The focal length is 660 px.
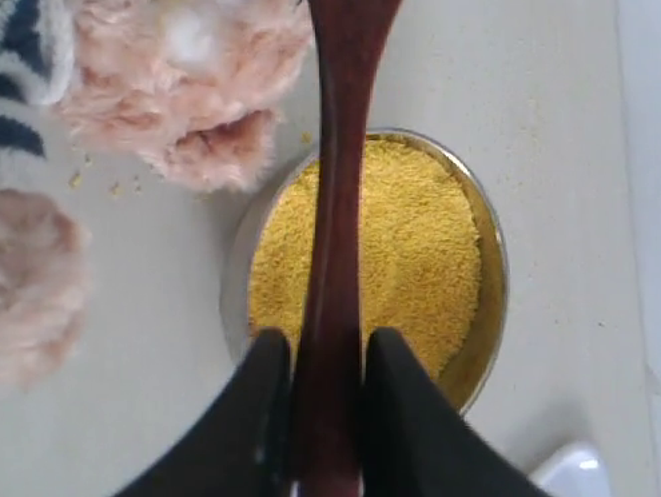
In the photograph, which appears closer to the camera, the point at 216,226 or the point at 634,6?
the point at 216,226

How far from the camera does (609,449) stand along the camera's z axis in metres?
0.468

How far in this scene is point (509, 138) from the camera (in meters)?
0.405

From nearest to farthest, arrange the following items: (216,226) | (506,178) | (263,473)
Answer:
1. (263,473)
2. (216,226)
3. (506,178)

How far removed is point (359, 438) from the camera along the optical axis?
107 millimetres

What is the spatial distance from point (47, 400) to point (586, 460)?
1.102 ft

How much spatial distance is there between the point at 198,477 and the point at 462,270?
0.259m

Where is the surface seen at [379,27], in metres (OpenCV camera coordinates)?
(0.009, -0.039, 0.114)

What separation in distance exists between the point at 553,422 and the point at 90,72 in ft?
1.214

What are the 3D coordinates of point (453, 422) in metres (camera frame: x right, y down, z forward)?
(0.016, 0.022, 0.087)

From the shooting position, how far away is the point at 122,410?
283 millimetres

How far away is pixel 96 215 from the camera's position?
0.895ft

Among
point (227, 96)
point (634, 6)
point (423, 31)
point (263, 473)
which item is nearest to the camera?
point (263, 473)

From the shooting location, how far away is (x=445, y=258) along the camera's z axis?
0.318m

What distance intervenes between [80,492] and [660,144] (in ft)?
1.344

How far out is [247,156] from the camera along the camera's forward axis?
218 mm

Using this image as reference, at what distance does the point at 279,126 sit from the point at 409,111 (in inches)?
3.29

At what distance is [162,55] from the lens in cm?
17.6

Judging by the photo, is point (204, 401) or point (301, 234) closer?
point (301, 234)

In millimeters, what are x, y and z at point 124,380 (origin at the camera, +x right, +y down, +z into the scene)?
(-86, 55, 283)

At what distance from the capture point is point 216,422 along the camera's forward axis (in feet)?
0.282

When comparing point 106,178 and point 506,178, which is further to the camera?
point 506,178

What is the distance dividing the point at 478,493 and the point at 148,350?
23.6 centimetres
